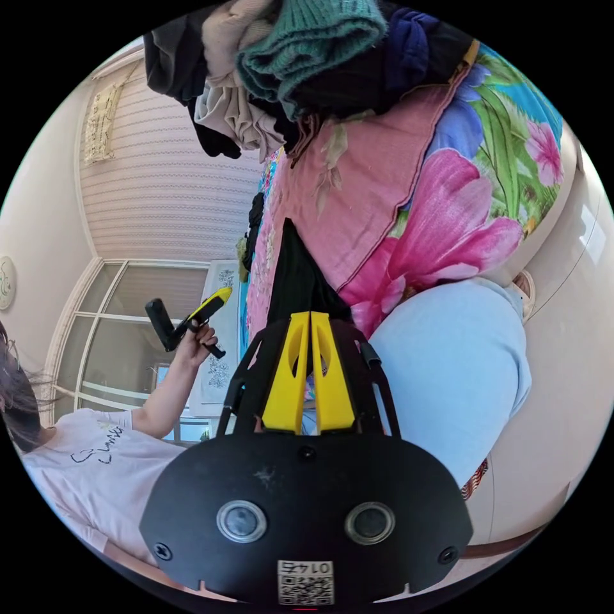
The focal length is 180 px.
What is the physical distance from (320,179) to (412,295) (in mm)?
241

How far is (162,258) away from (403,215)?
2.962 meters

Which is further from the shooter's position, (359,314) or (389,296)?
(359,314)

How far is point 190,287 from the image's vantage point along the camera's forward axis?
7.970 ft

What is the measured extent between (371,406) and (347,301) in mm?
164

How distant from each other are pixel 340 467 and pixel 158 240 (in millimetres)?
2820

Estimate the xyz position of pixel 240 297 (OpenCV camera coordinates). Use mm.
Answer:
(-842, -208, 2138)

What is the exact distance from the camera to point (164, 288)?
2.276m

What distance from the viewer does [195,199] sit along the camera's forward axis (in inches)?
62.07

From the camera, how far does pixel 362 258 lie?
7.24 inches

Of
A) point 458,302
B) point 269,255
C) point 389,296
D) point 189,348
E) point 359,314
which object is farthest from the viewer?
point 269,255

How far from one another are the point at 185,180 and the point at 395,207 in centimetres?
229.8

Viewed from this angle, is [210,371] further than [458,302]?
Yes

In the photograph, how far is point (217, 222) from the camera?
195.1cm

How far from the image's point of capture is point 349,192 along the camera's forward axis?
0.186 metres

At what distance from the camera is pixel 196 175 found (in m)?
1.358

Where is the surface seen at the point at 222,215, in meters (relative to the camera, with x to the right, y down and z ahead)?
(-1.065, -1.224, 1.894)

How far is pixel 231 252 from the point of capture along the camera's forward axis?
94.90 inches

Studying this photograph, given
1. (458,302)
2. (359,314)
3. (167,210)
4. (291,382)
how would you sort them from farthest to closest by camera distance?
(167,210)
(359,314)
(458,302)
(291,382)

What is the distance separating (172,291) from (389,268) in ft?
10.325

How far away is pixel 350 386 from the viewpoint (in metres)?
0.071

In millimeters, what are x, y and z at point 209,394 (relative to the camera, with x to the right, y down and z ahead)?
(-976, 797, 1511)

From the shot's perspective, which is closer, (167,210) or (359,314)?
(359,314)
